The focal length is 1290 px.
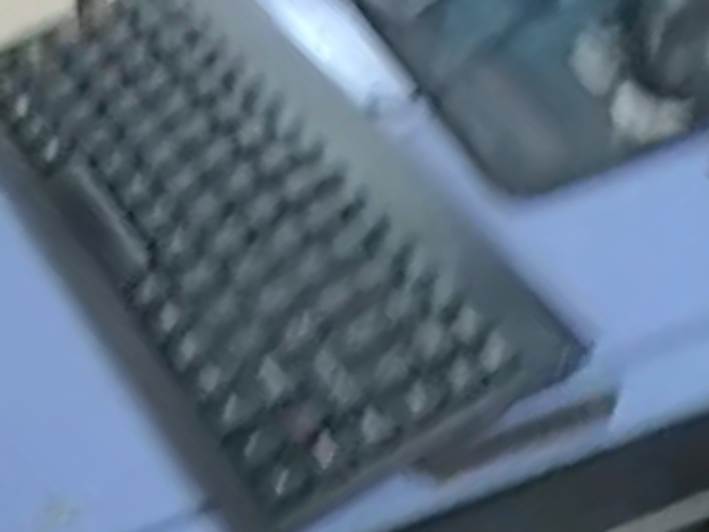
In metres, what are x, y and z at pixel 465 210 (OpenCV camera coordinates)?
(0.045, -0.023, 0.529)

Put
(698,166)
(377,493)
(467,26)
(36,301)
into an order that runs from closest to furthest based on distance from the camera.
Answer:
1. (377,493)
2. (36,301)
3. (698,166)
4. (467,26)

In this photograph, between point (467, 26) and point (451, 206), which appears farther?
point (467, 26)

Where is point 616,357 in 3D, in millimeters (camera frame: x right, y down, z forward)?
(100, 35, 506)

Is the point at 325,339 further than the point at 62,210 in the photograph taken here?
No

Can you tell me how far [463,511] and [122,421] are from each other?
0.424ft

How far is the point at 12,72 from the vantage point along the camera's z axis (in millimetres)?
588

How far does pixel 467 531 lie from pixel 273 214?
147mm

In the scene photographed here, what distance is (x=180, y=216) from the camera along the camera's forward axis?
1.714 feet

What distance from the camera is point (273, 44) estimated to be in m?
0.581

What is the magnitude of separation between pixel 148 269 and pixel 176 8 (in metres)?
0.153

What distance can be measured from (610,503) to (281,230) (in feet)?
0.529

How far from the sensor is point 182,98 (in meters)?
0.563

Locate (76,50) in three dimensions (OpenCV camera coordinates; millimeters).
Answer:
(-129, -100, 588)

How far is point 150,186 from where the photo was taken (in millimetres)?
535

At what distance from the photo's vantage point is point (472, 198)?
1.776ft

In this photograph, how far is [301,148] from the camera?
538mm

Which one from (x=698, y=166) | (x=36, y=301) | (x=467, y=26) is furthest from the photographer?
(x=467, y=26)

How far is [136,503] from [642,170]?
263 mm

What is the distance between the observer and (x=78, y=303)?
50.5cm

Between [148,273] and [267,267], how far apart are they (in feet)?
0.157

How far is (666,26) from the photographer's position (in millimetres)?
596

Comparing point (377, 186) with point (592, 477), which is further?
point (377, 186)
